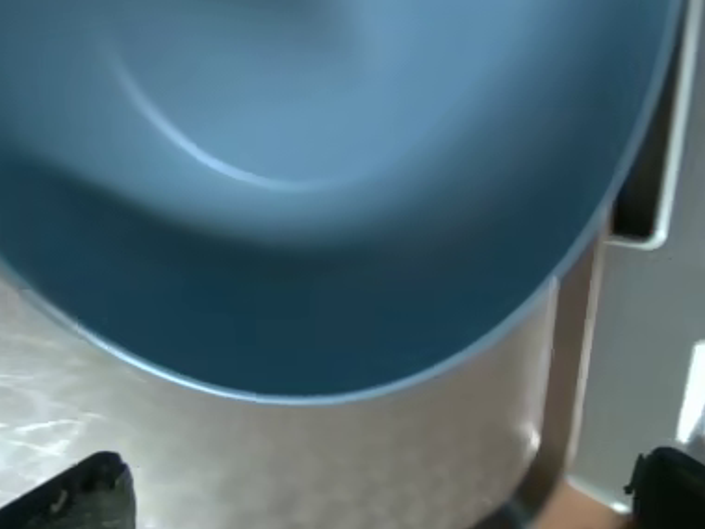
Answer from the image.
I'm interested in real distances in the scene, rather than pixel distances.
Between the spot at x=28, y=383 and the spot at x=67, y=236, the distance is 54 mm.
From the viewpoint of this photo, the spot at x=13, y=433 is 150 mm away.
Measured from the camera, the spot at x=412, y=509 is 258 mm away.
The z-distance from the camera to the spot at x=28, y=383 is 149 mm.
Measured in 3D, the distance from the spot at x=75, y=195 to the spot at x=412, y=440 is 167 mm.
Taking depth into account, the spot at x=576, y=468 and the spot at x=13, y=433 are 284 mm apart.
